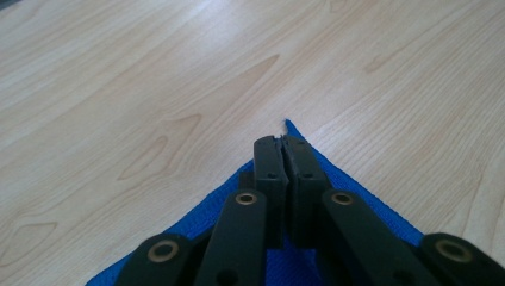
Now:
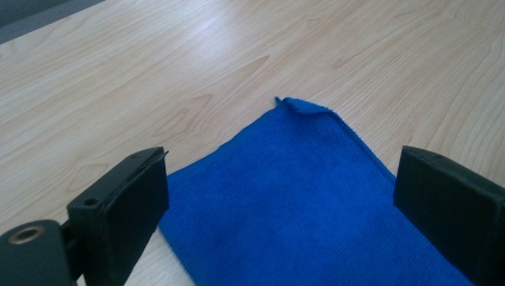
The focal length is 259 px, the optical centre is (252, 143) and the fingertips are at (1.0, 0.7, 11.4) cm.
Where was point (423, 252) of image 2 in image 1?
out of view
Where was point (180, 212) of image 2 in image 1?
out of view
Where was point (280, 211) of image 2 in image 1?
out of view
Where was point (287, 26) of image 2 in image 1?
[303, 11]
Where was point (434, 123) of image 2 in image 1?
out of view
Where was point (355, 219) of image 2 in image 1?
out of view
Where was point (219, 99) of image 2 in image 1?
[211, 121]
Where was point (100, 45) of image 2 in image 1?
[56, 44]
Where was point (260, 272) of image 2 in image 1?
out of view
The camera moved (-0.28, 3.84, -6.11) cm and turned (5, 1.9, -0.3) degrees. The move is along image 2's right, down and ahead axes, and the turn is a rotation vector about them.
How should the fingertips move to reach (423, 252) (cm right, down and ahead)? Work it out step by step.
Match in image 1: out of view, so can't triangulate
Depth ≈ 16.7 cm
Right of the camera = (x - centre x) * depth / focal length = (423 - 252) * 16.7 / 259 = 11.0 cm
Down from the camera = (y - centre y) * depth / focal length = (252 - 143) * 16.7 / 259 = 7.0 cm
Offset = (right, down, depth) - fingertips = (11.0, 7.0, 16.7) - (1.0, 0.7, 11.4) = (10.0, 6.3, 5.3) cm
Between the fingers? no
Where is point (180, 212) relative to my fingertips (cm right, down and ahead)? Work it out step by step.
Match in image 1: out of view, so can't triangulate
Depth ≈ 17.5 cm
Right of the camera = (x - centre x) * depth / focal length = (180 - 252) * 17.5 / 259 = -4.9 cm
Down from the camera = (y - centre y) * depth / focal length = (212 - 143) * 17.5 / 259 = 4.7 cm
Offset = (right, down, depth) - fingertips = (-4.9, 4.7, 17.5) - (1.0, 0.7, 11.4) = (-5.9, 4.0, 6.1) cm
Between the fingers? no
